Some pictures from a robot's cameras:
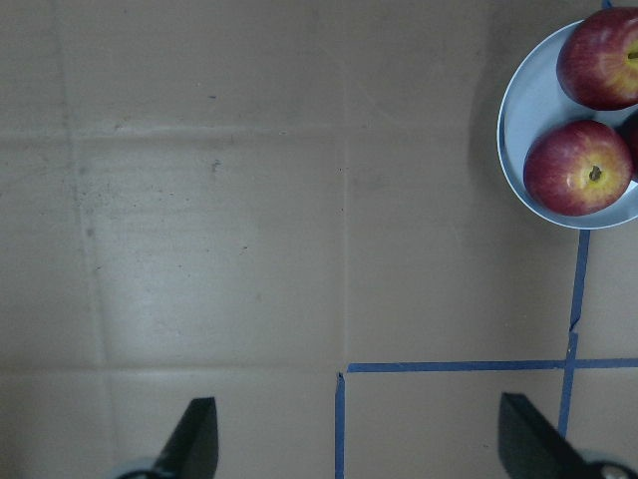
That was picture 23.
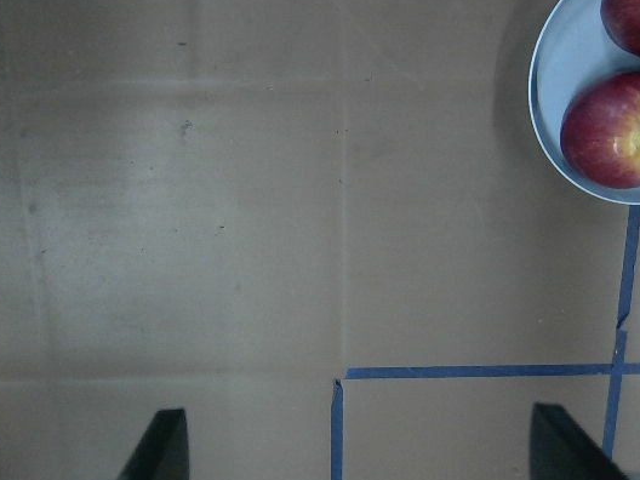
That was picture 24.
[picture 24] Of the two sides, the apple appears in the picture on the right.
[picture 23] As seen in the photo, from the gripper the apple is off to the right.
